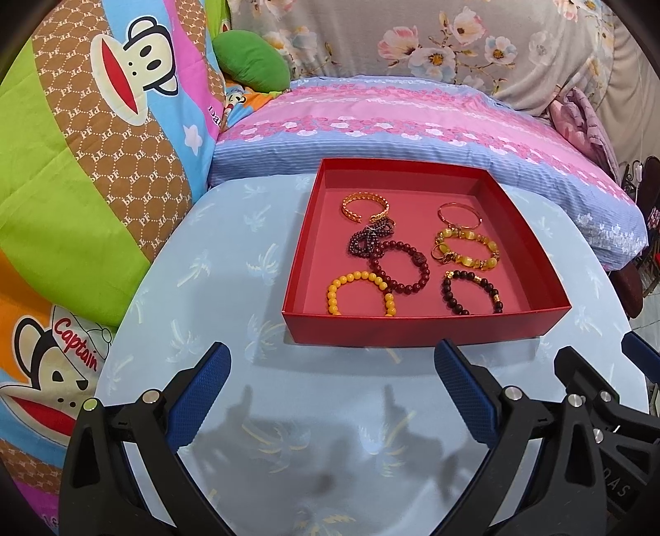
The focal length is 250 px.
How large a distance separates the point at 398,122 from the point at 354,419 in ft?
1.76

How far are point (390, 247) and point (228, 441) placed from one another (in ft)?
0.79

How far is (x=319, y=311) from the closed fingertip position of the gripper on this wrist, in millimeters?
89

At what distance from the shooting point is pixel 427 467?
12.7 centimetres

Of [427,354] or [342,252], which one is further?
[342,252]

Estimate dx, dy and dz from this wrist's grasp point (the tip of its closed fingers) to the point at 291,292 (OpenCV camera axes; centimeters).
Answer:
(-2.8, -1.7, 5.2)

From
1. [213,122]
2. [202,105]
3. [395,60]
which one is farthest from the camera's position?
[395,60]

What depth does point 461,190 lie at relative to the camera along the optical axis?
12.81 inches

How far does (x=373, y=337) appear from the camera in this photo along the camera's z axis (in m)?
0.18

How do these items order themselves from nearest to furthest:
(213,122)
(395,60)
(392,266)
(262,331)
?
1. (262,331)
2. (392,266)
3. (213,122)
4. (395,60)

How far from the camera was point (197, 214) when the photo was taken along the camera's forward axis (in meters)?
0.34

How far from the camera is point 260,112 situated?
0.58 metres

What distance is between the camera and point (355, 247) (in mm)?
264

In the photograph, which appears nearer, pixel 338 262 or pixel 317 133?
pixel 338 262

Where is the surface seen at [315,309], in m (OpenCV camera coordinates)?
(-0.013, 0.036, 0.220)

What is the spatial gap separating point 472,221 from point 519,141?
0.44 metres

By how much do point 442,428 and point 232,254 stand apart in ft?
0.89

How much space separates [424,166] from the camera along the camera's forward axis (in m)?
0.31

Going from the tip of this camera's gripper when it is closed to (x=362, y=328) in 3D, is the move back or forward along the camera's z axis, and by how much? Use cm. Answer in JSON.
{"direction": "forward", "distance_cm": 3.8}

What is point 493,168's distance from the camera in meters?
0.37

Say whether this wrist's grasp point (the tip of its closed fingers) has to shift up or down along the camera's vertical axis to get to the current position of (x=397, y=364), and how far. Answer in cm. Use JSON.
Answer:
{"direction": "down", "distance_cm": 4.1}

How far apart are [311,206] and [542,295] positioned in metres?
0.25

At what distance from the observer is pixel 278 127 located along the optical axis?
18.25 inches

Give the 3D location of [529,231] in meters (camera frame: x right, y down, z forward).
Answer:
(0.211, -0.038, 0.206)

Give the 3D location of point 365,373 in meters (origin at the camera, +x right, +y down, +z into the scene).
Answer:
(0.027, 0.080, 0.181)

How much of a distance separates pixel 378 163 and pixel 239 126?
0.39m

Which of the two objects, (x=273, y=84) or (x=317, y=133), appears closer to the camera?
(x=317, y=133)
